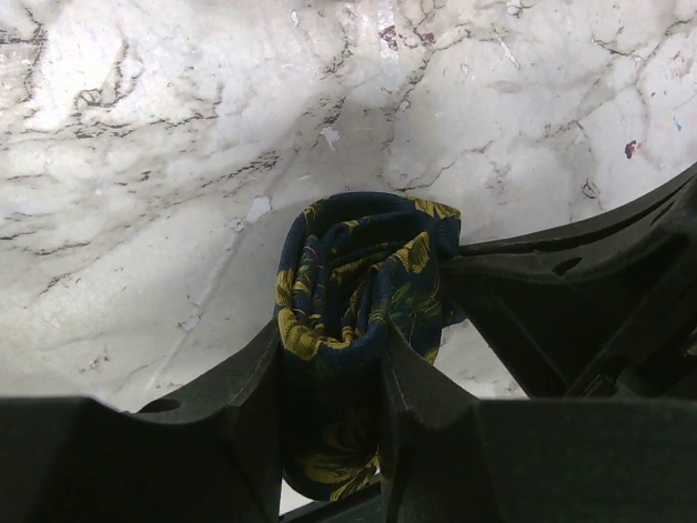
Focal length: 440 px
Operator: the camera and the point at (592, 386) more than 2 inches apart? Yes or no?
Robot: Yes
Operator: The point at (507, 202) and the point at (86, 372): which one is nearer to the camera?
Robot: The point at (86, 372)
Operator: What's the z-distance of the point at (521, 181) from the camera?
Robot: 8.5 inches
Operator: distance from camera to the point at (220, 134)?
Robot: 6.4 inches
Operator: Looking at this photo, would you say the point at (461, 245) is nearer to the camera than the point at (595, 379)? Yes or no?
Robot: No
